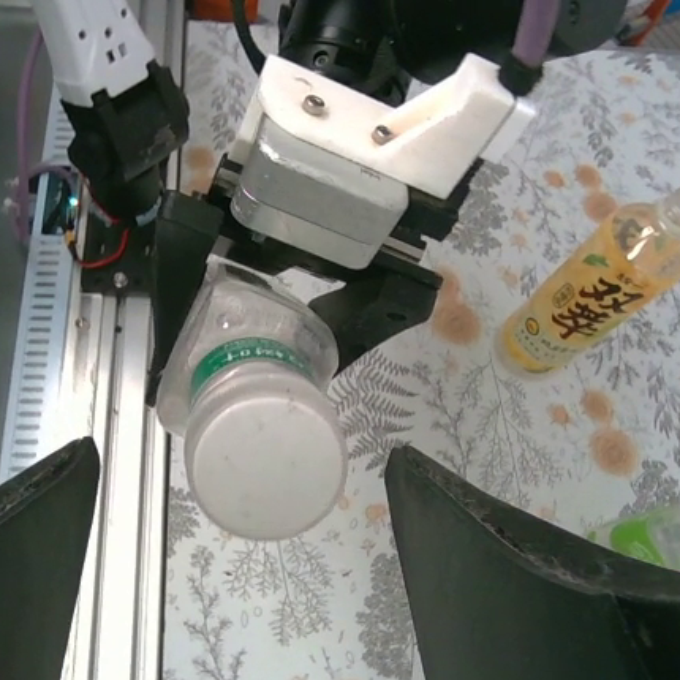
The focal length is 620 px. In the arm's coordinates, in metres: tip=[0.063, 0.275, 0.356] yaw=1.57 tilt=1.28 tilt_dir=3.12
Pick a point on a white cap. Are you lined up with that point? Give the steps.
White cap: at (264, 442)
Going straight down, the gripper lands at: (240, 457)
Offset right in the image ≈ 0.005 m
Offset up in the image ≈ 0.002 m
Image right, in the arm's axes = (cos(yaw), sin(yaw)) = (cos(1.57), sin(1.57)) = (0.001, 1.000)
Image up, in the arm's axes = (-sin(yaw), cos(yaw)) = (-1.000, 0.001)
Move = offset right × image right + offset up × image up = 0.005 × (0.001, 1.000) + 0.002 × (-1.000, 0.001) = (-0.002, 0.005) m
New position = tip + move = (0.063, 0.275) + (-0.002, 0.005) = (0.061, 0.280) m
Distance to move = √((-0.002)² + 0.005²) = 0.005 m
Lined up (within 0.02 m)? 0.005 < 0.02, so yes
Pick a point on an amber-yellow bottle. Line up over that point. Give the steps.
Amber-yellow bottle: at (644, 249)
Going straight down, the gripper lands at: (240, 457)
Offset right in the image ≈ 0.267 m
Offset up in the image ≈ 0.190 m
Image right, in the arm's axes = (cos(yaw), sin(yaw)) = (cos(1.57), sin(1.57)) = (0.001, 1.000)
Image up, in the arm's axes = (-sin(yaw), cos(yaw)) = (-1.000, 0.001)
Move = offset right × image right + offset up × image up = 0.267 × (0.001, 1.000) + 0.190 × (-1.000, 0.001) = (-0.190, 0.267) m
New position = tip + move = (0.063, 0.275) + (-0.190, 0.267) = (-0.127, 0.542) m
Distance to move = √((-0.190)² + 0.267²) = 0.328 m
Lined up before the move (within 0.02 m)? 0.328 ≥ 0.02, so no
